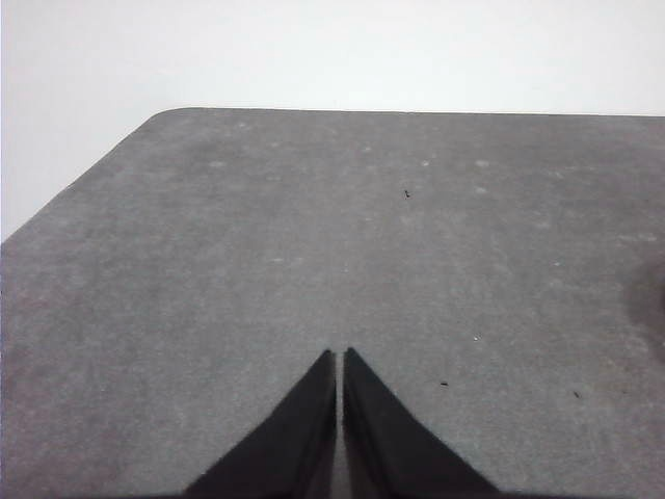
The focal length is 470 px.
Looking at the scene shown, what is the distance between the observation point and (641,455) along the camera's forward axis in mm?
231

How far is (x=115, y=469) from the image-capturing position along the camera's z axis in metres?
0.222

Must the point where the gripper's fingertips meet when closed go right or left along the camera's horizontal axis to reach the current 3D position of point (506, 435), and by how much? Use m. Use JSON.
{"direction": "right", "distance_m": 0.083}

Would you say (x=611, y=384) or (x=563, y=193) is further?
(x=563, y=193)

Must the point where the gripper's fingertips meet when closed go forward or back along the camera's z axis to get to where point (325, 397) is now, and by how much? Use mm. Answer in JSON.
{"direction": "back", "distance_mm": 27}

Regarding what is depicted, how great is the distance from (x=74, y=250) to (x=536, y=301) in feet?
1.162

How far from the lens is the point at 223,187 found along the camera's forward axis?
0.475 m

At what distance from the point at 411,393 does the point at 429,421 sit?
19 millimetres

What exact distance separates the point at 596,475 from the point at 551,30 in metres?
0.593

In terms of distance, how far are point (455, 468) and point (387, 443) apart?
1.2cm

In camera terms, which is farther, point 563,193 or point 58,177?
point 58,177

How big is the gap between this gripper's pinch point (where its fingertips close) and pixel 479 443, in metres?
0.148

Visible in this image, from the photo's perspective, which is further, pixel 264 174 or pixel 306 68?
pixel 306 68

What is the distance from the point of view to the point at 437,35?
2.088 feet

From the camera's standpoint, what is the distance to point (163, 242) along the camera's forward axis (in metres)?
0.389

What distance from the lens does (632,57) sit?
0.649m

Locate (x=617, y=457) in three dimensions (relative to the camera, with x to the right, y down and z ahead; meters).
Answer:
(0.135, 0.101, 0.231)

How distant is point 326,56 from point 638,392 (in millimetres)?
551

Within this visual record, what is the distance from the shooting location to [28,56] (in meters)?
0.650

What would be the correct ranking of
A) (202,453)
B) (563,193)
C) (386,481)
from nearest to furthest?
1. (386,481)
2. (202,453)
3. (563,193)

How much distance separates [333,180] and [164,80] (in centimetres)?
34.1

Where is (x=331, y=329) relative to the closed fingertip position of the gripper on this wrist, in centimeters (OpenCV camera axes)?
(-0.6, 2.1, 18.1)

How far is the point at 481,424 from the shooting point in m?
0.246

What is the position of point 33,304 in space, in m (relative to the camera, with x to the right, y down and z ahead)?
(-0.208, 0.037, 0.321)

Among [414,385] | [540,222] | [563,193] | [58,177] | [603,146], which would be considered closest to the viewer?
[414,385]

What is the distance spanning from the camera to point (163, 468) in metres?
0.223

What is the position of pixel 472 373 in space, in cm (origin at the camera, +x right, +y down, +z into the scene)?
(7.6, 7.2, 27.4)
